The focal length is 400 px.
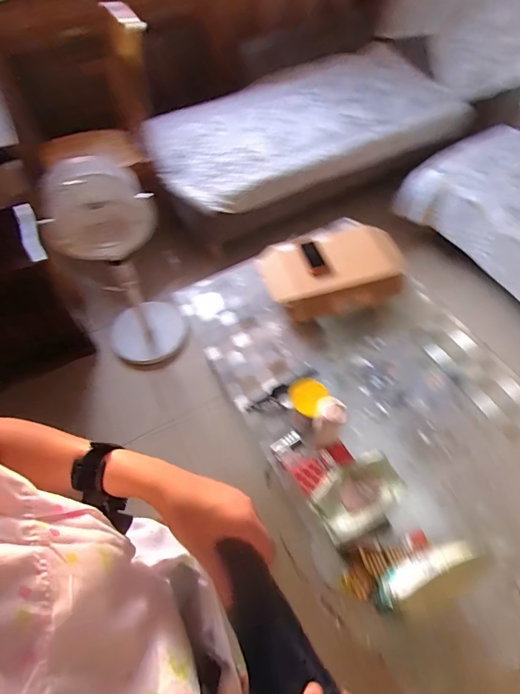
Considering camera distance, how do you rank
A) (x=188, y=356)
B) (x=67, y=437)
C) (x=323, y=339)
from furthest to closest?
(x=188, y=356) > (x=323, y=339) > (x=67, y=437)

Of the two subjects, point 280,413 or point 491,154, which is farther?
point 491,154

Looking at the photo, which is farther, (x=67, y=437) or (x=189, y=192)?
(x=189, y=192)

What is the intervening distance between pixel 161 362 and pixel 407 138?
4.888ft

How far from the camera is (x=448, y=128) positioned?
1.81 m

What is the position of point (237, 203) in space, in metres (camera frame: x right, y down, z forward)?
(-0.091, -0.596, 1.643)

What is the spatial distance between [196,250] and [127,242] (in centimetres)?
68.1

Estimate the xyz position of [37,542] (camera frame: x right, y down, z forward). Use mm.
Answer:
(-150, 132, 266)

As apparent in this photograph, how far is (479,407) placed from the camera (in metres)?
1.09

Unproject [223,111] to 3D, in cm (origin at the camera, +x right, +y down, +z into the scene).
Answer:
(-16.6, -106.3, 178.4)

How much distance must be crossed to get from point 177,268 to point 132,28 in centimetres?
92.6

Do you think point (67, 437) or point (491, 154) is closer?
point (67, 437)

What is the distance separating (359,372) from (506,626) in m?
0.65

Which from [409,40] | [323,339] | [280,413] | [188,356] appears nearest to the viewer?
[280,413]

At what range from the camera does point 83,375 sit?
1566 mm

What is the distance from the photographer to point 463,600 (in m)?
0.88

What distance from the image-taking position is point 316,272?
4.218 feet

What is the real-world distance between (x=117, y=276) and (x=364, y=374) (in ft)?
2.85

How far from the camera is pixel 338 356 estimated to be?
1.17 meters

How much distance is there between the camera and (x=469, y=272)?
5.851ft

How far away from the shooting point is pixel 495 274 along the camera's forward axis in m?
1.68

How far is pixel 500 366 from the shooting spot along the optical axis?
113.9 cm

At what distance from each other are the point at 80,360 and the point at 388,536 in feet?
4.21
